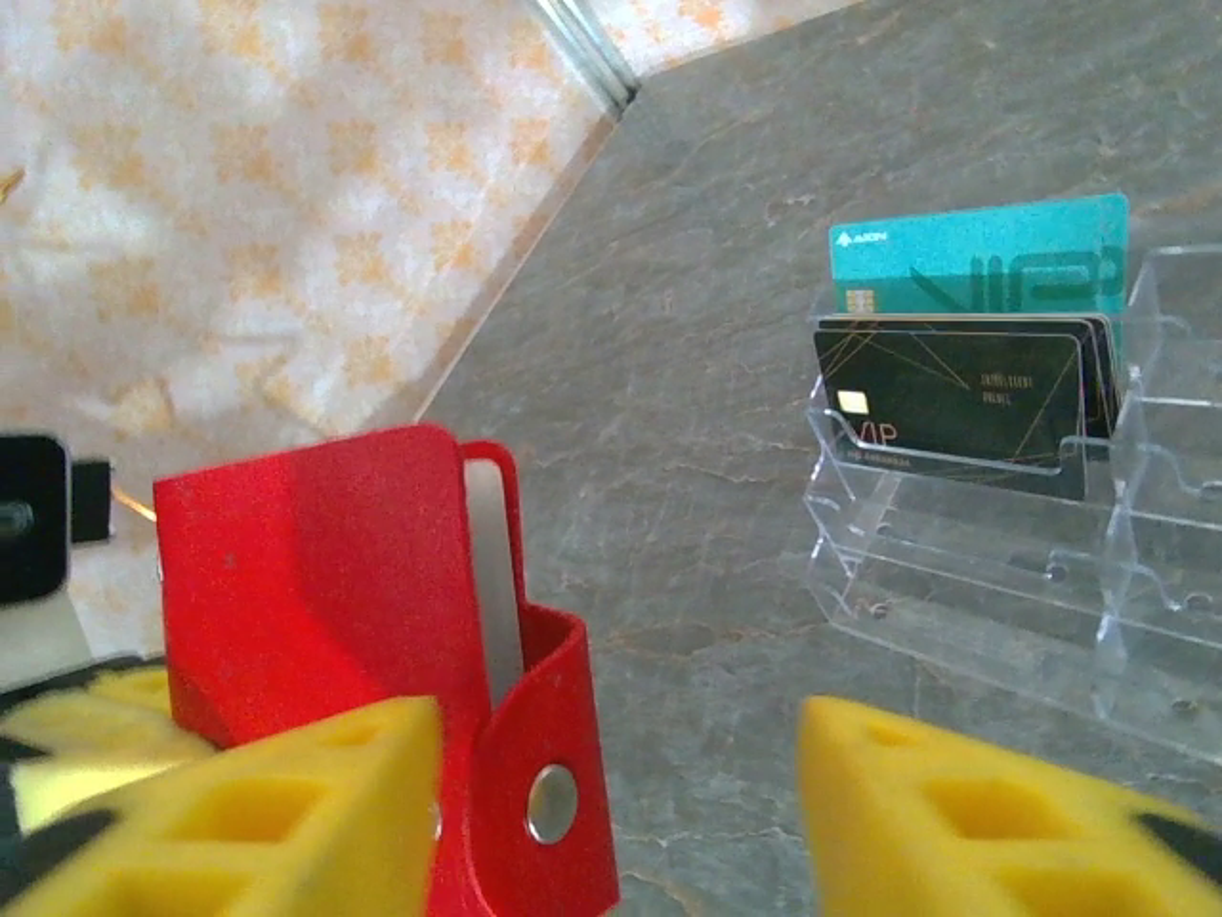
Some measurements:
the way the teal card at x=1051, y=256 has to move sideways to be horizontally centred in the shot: left.
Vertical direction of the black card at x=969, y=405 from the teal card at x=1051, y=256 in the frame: down
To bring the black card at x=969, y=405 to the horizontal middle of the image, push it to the left.
